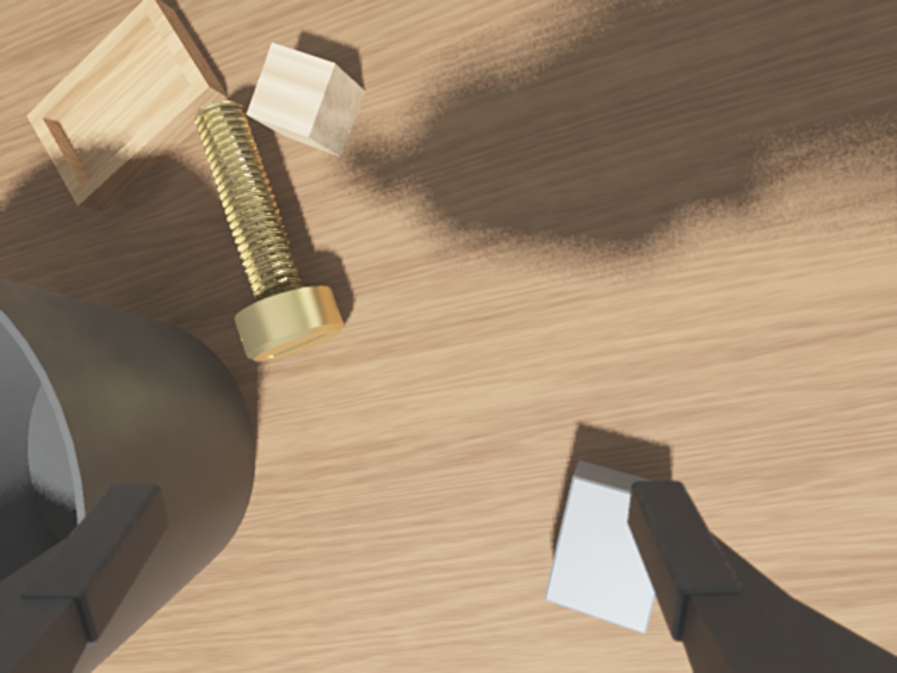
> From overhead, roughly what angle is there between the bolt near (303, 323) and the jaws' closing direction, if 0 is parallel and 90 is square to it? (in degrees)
About 70 deg
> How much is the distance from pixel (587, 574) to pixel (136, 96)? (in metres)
About 0.268 m
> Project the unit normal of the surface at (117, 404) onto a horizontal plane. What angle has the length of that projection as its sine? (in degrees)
About 81 deg
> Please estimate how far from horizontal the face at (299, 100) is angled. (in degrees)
About 0 deg
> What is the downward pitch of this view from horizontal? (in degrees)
About 74 deg
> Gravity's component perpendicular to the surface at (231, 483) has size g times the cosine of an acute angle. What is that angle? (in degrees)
About 80 deg
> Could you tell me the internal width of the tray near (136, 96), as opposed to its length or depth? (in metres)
About 0.038 m
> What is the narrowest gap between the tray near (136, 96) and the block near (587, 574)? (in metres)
About 0.209 m
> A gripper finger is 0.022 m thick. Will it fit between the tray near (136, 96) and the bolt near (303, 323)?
No
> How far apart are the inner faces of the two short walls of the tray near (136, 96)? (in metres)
About 0.068 m
